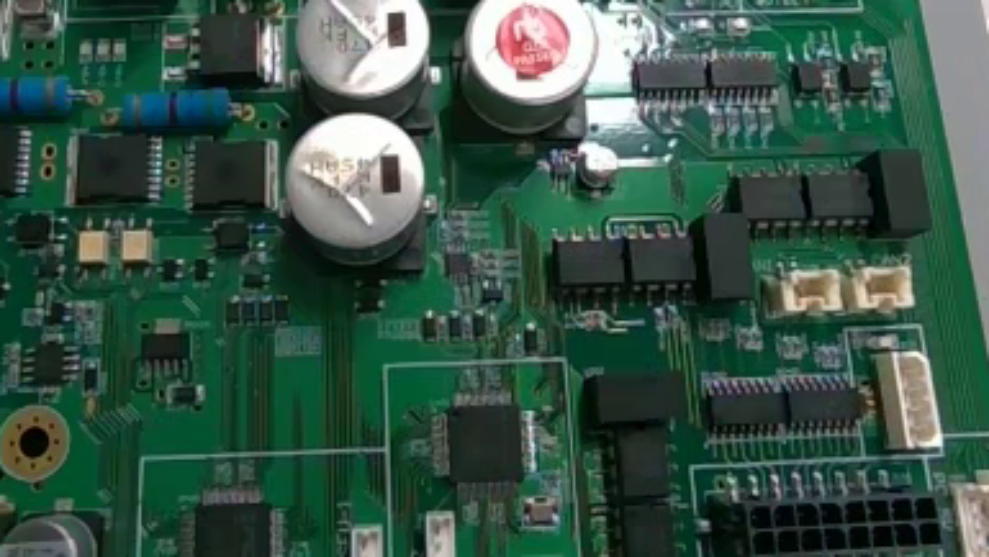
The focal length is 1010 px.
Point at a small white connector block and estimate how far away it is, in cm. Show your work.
Position in the image: (908, 396)
Endpoints: (900, 352), (916, 451)
Span in the image = sqrt((916 - 900)^2 + (451 - 352)^2) = 100 px
Actual span: about 1.3 cm
Distance = focal length * actual span / span in the image = 1010 * 1.3 / 100 = 13.1 cm
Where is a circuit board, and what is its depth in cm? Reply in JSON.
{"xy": [599, 527], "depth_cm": 13.2}
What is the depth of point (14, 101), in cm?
14.2
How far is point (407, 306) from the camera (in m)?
0.139
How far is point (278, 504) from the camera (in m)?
0.131
